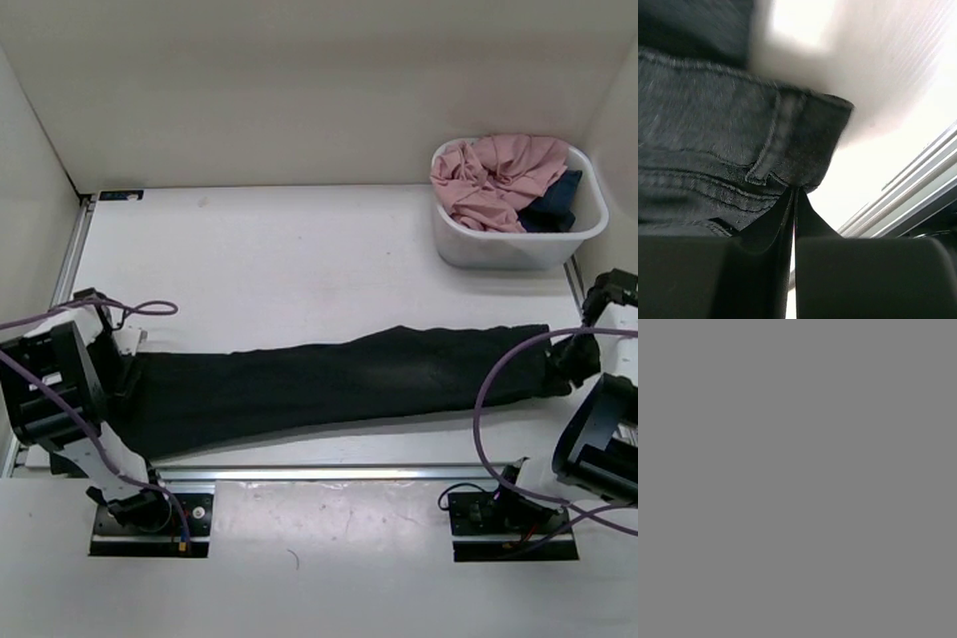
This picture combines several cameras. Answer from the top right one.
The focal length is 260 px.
Along the gripper's pointing direction, the trousers at (x=680, y=119) lies ahead of the fingertips by 2.1 centimeters.
To reach the trousers at (x=680, y=119), the hand has to go left.
